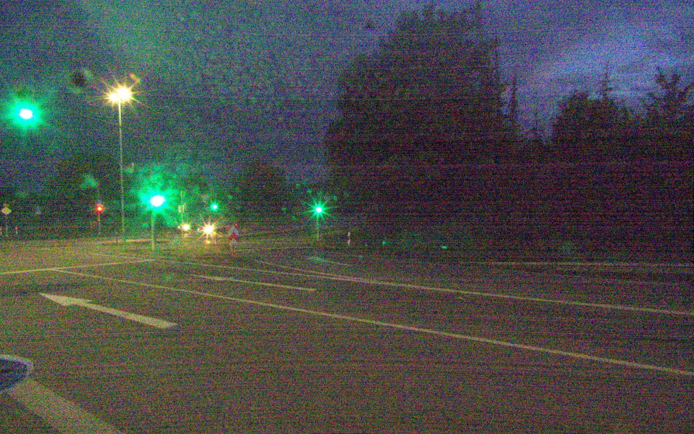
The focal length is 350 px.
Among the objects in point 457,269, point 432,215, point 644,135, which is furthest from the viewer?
point 432,215

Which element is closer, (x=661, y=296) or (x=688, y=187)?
(x=661, y=296)

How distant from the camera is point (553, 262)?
1427 centimetres

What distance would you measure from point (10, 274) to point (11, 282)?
1.99 meters

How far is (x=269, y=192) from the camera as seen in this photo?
6950 centimetres

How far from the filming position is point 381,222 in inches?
951

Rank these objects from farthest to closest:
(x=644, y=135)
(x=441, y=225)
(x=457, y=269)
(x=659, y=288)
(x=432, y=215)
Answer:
(x=432, y=215)
(x=441, y=225)
(x=644, y=135)
(x=457, y=269)
(x=659, y=288)

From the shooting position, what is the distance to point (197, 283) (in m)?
9.19

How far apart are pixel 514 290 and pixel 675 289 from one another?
12.8ft

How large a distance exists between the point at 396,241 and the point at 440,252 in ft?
15.7

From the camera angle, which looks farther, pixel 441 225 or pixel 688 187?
pixel 441 225

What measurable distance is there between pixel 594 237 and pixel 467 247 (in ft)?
17.4

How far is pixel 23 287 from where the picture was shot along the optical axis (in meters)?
8.36

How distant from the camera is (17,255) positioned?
1671 cm

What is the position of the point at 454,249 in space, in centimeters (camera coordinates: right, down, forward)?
(549, 126, 1809)

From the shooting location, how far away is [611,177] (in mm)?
14481

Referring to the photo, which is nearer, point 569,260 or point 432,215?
point 569,260

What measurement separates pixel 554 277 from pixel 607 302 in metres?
3.56

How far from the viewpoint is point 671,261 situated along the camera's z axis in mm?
12721

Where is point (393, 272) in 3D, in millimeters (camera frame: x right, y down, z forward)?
(1492, 1525, 11427)

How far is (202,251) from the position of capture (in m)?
17.3

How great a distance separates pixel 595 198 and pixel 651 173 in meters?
2.08

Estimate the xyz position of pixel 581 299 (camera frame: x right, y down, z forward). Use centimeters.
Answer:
(492, 154, 746)
